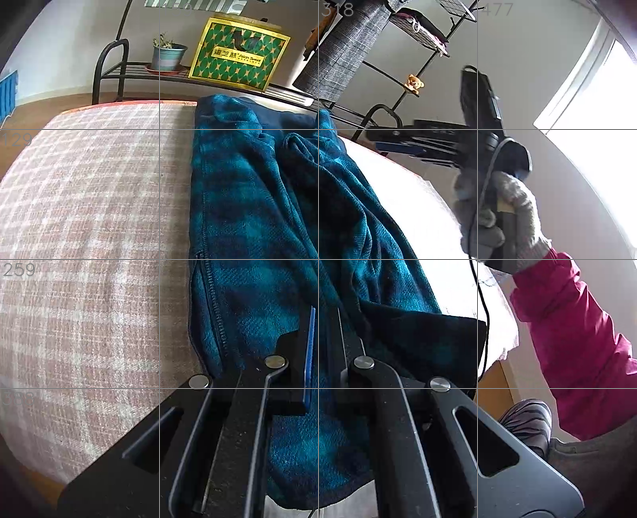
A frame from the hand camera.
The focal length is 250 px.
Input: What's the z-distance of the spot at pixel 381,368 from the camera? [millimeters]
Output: 73
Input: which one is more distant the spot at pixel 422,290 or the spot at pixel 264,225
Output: spot at pixel 422,290
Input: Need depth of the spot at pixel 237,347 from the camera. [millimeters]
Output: 158
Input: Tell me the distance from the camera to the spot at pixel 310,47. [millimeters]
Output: 691
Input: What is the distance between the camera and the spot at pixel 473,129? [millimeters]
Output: 163
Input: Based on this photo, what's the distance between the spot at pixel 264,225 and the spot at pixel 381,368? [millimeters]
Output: 197
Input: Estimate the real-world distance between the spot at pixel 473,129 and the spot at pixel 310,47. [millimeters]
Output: 870
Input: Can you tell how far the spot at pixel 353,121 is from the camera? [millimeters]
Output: 1267
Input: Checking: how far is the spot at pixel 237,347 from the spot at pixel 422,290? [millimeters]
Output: 248
